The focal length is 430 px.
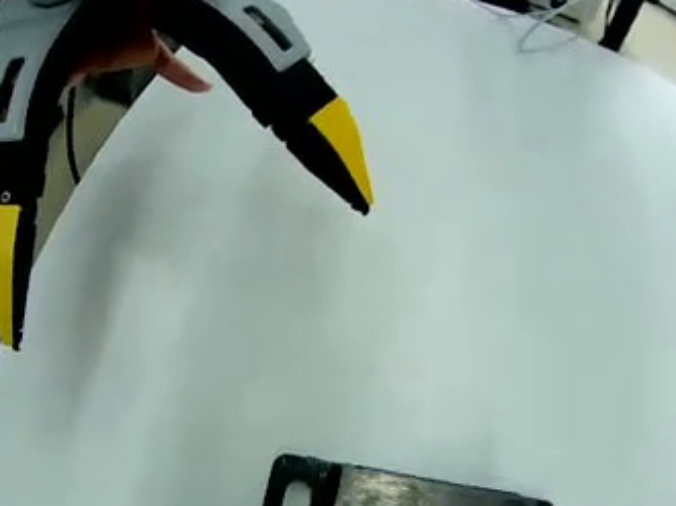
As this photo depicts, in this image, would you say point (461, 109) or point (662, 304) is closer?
point (662, 304)

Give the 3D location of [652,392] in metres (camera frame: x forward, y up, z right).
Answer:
(0.201, -0.073, 0.191)

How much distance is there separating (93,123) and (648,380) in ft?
5.337

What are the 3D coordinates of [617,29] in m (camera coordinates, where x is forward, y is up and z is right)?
(0.562, 0.415, 0.466)

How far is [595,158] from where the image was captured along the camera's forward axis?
304 mm

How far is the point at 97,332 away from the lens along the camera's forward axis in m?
0.207

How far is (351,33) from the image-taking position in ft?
1.220

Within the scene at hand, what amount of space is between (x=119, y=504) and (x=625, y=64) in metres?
0.649

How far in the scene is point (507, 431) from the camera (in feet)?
0.618

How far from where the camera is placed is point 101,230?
0.795 feet

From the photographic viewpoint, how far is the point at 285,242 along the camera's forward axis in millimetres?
240

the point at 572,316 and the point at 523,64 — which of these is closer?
the point at 572,316

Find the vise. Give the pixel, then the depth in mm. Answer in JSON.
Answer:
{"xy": [441, 494], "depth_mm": 135}

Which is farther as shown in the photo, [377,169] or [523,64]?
[523,64]

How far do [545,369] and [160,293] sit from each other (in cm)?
21.2

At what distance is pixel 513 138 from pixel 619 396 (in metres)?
0.198

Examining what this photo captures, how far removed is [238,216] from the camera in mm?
249

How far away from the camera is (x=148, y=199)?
0.255 meters
